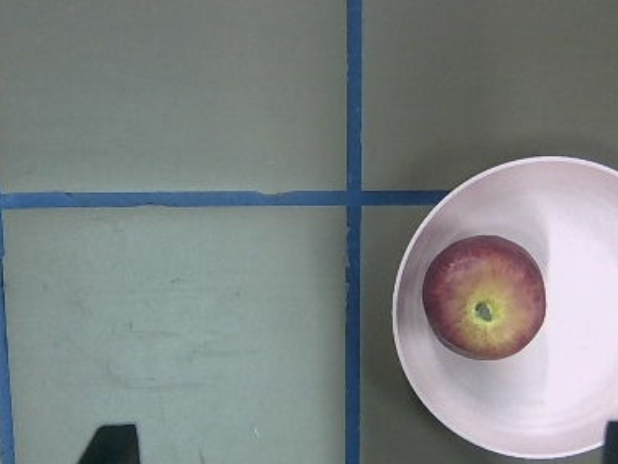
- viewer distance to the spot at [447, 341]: 454 millimeters
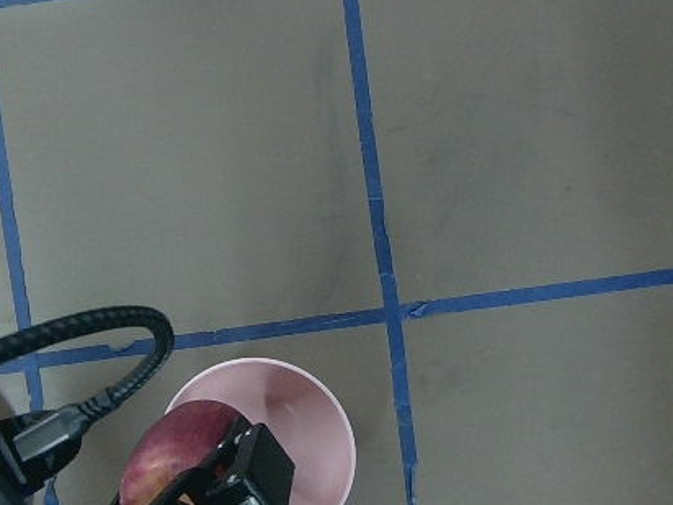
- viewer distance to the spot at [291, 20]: 493 millimeters
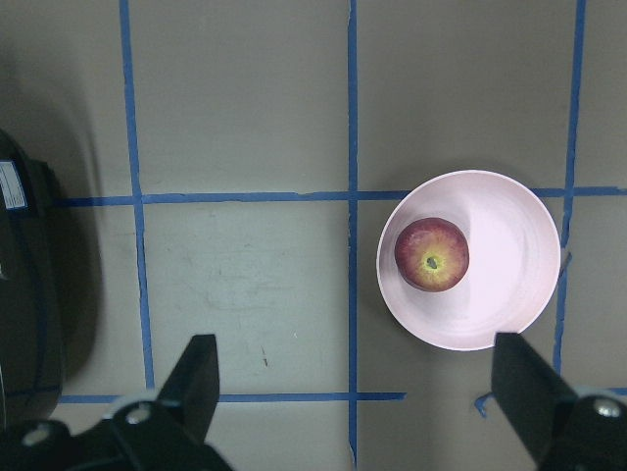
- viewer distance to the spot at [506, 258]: 510 millimeters
